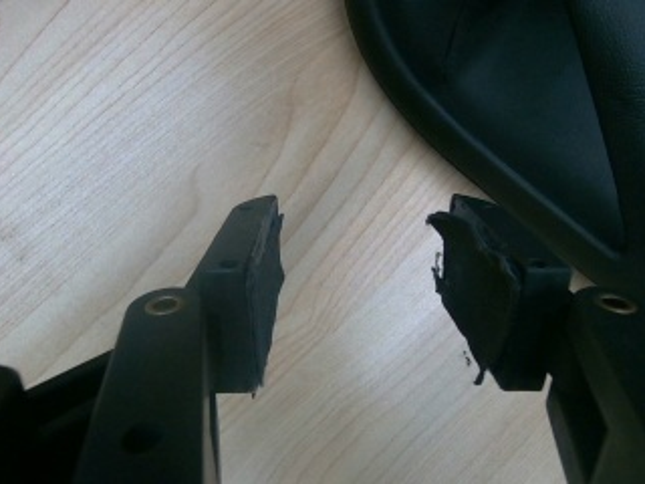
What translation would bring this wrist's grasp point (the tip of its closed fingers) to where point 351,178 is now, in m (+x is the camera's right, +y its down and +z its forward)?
(0.004, -0.022, 0.074)

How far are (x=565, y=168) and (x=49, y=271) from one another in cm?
20.1

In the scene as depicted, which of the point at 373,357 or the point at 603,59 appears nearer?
the point at 603,59

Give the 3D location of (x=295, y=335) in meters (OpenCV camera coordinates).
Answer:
(-0.011, 0.038, 0.177)

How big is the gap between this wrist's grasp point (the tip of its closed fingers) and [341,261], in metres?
0.073

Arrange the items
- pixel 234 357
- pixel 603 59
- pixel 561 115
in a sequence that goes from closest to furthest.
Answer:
pixel 234 357, pixel 603 59, pixel 561 115

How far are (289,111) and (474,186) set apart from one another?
0.277 ft

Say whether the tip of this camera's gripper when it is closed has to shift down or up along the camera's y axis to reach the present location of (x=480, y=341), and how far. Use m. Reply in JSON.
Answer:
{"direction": "down", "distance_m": 0.026}

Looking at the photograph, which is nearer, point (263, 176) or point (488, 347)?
point (488, 347)

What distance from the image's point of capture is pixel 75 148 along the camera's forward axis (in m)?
0.173

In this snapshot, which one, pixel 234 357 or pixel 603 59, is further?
pixel 603 59

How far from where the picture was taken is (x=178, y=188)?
175 mm

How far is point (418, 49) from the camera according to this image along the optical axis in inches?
6.63

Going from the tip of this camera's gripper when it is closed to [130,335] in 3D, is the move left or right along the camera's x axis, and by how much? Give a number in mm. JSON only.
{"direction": "left", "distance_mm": 38}

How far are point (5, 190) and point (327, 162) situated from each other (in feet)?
0.411

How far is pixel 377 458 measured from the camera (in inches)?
6.96

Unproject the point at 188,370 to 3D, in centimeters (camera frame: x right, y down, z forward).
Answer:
(-1.9, 1.8, 6.2)

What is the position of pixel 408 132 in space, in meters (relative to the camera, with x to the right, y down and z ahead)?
(0.036, -0.046, 0.184)

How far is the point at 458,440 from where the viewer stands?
0.180 m

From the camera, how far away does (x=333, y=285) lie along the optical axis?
0.179m

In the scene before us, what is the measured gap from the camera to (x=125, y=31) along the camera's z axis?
0.579 feet

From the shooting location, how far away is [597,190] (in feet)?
0.530

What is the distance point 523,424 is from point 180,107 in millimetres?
193

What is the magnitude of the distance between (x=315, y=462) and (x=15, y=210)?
0.153 meters

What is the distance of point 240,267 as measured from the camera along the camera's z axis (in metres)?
0.082

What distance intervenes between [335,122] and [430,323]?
9.3cm

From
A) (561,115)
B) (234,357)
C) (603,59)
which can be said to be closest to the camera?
(234,357)
